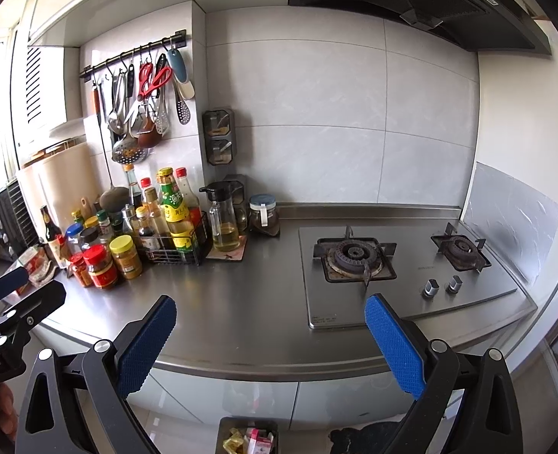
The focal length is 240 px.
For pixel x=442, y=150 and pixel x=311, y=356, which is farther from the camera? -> pixel x=442, y=150
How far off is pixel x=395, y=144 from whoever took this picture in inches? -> around 28.8 inches
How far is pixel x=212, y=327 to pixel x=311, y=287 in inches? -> around 9.5 inches
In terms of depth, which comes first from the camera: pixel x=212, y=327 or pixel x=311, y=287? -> pixel x=212, y=327
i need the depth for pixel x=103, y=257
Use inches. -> around 19.1 inches
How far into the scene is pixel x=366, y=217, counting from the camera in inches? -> around 33.5 inches
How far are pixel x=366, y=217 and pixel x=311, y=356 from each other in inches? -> around 23.9 inches
